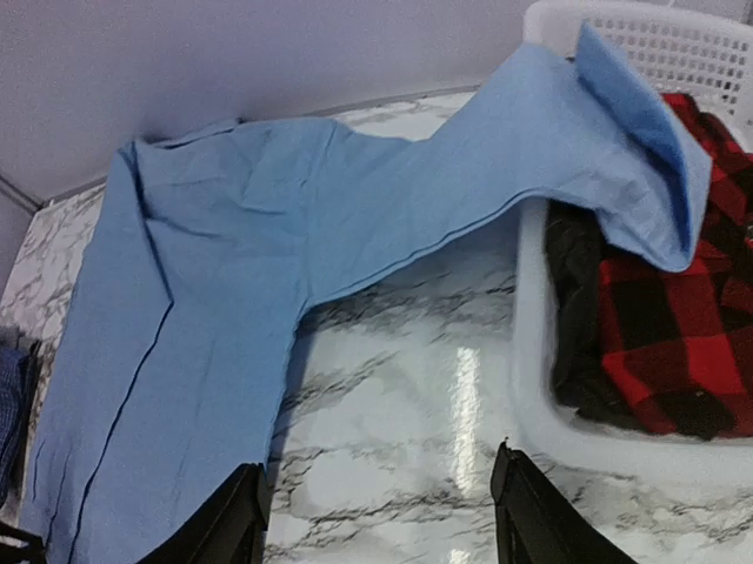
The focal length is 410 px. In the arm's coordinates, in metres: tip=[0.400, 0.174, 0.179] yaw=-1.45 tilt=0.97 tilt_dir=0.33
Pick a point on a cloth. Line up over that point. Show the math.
Cloth: pixel (233, 226)
Where the gripper would land: (446, 476)
Error right in the picture ≈ -0.180 m
Error up in the picture ≈ 0.223 m
Picture right, in the arm's axes = (cos(yaw), sin(yaw)) = (cos(-1.45), sin(-1.45)) = (0.121, -0.993)
Picture up, in the arm's axes = (-sin(yaw), cos(yaw)) = (0.993, 0.121)
Move = error right · picture right + error up · picture up = -0.180 · (0.121, -0.993) + 0.223 · (0.993, 0.121) = (0.200, 0.206) m
New position = tip + move = (0.400, 0.174) + (0.200, 0.206) = (0.600, 0.380) m
Distance to move = √(0.200² + 0.206²) = 0.287 m
Lined up before the move (within 0.02 m)? 0.287 ≥ 0.02, so no
